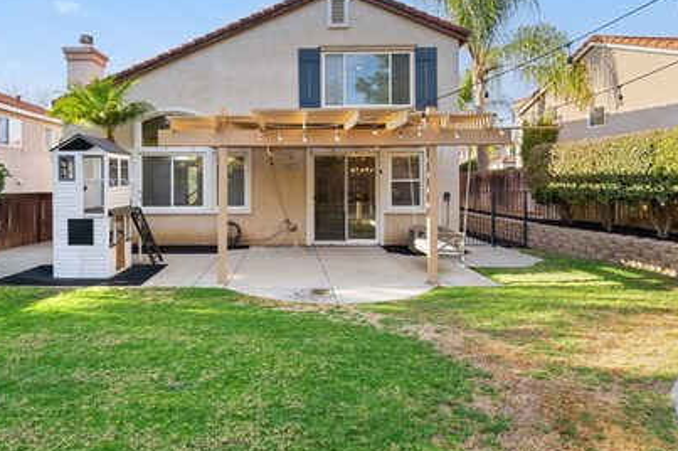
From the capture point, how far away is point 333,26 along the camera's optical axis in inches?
486

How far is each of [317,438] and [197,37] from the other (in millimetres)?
11235

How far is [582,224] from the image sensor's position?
544 inches

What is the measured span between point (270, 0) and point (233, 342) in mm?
10588

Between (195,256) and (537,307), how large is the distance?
7558 mm

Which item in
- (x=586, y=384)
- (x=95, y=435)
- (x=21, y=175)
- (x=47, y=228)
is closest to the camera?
(x=95, y=435)

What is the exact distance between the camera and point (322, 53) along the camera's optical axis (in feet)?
40.8

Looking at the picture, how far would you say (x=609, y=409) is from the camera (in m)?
4.09

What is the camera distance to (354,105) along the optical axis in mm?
12597

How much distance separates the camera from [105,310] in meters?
6.79

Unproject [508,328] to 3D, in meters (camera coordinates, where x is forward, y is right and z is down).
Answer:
(6.26, 2.05, 1.24)

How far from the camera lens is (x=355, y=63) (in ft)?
41.3

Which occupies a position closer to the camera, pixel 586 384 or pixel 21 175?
pixel 586 384

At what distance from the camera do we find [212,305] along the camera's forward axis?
7.15m

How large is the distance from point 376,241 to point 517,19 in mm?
12793

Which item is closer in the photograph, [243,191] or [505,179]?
[243,191]

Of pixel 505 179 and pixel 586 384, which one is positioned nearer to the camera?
pixel 586 384

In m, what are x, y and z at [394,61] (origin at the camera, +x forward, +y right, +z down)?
(12.66, 1.43, -4.35)

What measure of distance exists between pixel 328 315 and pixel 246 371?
7.35 feet

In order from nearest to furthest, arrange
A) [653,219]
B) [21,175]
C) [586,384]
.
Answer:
[586,384], [653,219], [21,175]

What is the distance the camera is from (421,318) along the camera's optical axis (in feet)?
21.9

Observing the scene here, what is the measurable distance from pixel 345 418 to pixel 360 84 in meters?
10.3

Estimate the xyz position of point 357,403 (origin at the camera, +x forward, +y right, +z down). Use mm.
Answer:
(4015, 130, 1390)
